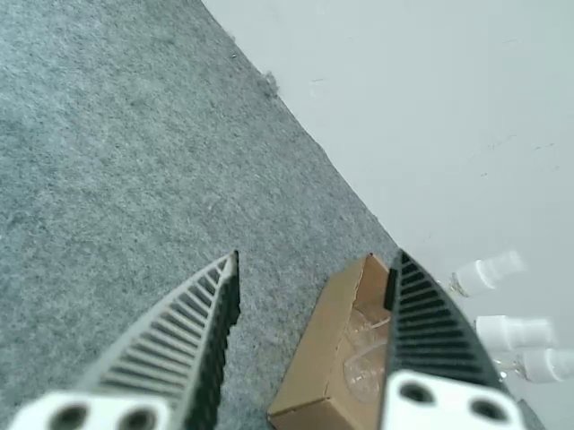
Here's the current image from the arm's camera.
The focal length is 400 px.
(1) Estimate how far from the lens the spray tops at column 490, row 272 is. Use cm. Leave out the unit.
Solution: 33.3
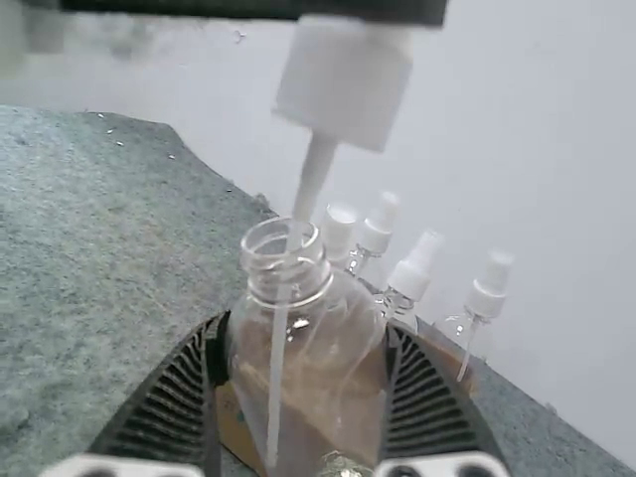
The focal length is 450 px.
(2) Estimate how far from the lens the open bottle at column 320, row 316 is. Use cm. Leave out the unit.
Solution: 11.3
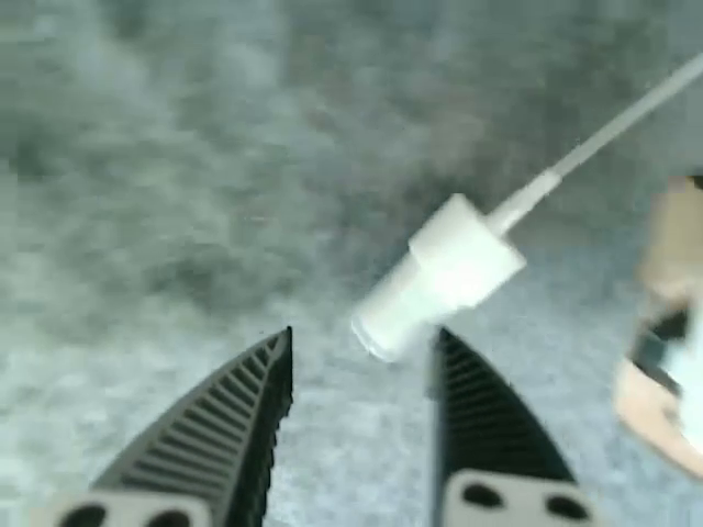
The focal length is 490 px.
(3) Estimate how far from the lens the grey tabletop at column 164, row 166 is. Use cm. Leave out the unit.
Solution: 11.8
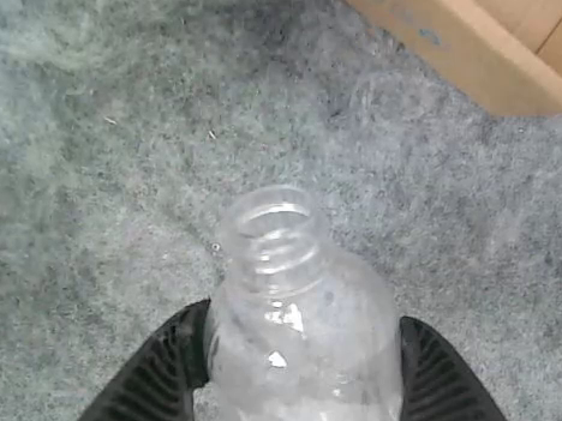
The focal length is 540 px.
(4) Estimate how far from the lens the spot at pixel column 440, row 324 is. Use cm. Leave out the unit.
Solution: 19.4
